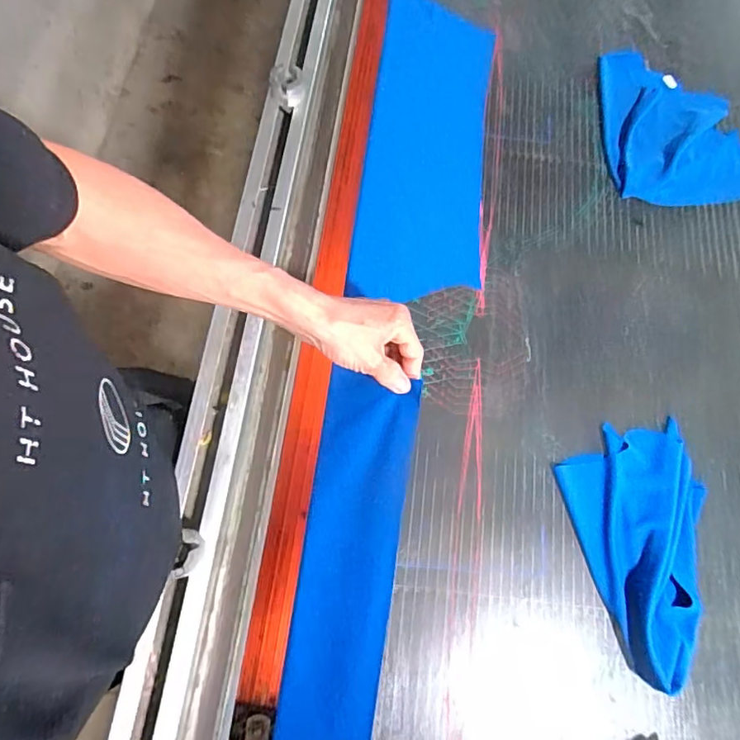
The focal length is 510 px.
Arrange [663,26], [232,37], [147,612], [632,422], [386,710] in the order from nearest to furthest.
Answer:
[147,612]
[386,710]
[632,422]
[663,26]
[232,37]

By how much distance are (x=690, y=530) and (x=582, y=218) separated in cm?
34.8

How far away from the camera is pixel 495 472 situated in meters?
0.507

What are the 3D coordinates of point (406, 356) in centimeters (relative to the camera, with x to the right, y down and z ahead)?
(3.5, -1.3, 47.2)

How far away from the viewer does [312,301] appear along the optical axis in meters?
0.412

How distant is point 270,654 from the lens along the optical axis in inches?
27.95

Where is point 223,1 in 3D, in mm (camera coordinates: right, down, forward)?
(-454, -1148, 1551)

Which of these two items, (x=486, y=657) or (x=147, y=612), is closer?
(x=147, y=612)

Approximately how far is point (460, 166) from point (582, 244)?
0.574 feet

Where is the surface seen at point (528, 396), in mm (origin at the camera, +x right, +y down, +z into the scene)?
(167, 26, 529)

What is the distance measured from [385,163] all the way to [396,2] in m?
0.251

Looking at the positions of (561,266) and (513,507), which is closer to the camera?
(513,507)

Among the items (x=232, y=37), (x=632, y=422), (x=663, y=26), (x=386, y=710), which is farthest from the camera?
(x=232, y=37)

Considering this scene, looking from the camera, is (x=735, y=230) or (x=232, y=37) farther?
(x=232, y=37)

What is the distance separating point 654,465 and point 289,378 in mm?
374

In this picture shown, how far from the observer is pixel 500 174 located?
58.8 cm

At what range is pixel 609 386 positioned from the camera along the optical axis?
52.8 centimetres

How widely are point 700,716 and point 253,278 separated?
536 millimetres

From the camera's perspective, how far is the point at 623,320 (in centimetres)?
54.3

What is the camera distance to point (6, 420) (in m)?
0.208

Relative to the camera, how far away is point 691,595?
1.494 feet

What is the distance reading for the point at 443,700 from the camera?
460 mm

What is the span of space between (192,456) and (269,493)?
0.084 m
